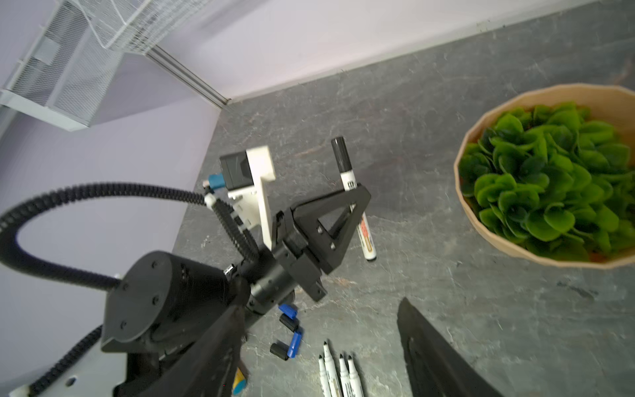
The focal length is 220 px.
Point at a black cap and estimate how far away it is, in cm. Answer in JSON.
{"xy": [342, 159], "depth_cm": 22.5}
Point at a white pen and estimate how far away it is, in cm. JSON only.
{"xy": [329, 364], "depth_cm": 32.4}
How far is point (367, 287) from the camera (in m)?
0.33
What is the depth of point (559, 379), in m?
0.21
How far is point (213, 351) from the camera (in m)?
0.07
